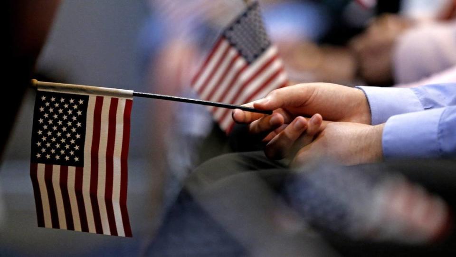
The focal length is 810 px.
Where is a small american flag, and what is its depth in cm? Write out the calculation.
Location: (81, 158)
Edges: (76, 86), (84, 231)
Span in the image = √((84 - 76)² + (231 - 86)²) = 145 px
Real span ≈ 15.2 cm
Distance from the camera = focal length × real span / span in the image = 810 × 15.2 / 145 = 84.9 cm
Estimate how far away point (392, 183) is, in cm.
73.1
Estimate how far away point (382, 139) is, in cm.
87.0
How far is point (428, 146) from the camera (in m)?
0.838
